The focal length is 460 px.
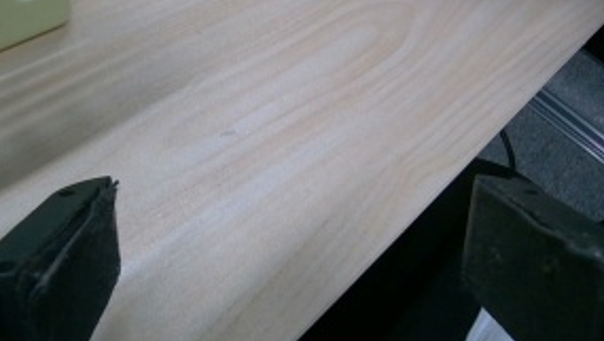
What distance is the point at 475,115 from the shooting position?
0.598 feet

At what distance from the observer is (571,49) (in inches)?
8.84

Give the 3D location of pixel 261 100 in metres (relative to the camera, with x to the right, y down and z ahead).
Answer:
(-0.014, -0.024, 0.155)

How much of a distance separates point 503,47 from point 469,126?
0.056 metres

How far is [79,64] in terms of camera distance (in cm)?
14.1

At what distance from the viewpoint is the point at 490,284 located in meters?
0.090

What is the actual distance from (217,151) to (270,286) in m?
0.044

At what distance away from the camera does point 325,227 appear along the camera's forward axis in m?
0.138

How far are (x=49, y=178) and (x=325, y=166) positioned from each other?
0.082 metres

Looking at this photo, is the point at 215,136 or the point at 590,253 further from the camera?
the point at 215,136

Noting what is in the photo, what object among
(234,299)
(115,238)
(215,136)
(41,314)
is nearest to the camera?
(41,314)

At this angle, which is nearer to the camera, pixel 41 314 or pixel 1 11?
pixel 41 314

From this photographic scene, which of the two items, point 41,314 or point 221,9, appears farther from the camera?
point 221,9

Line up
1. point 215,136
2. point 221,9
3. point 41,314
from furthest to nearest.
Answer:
point 221,9, point 215,136, point 41,314

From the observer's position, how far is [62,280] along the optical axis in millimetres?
66

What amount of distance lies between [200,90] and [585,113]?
1.301 meters

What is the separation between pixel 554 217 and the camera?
0.079 metres

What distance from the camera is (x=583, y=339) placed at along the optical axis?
6.9cm

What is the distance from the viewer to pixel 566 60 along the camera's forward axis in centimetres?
22.0

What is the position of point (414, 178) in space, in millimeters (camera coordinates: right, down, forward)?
(37, 3, 157)

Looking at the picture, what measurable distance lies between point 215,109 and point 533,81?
0.138 m

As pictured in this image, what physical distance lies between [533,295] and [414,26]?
14.7 cm

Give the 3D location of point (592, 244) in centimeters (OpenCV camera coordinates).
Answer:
(4.1, 1.1, 7.0)
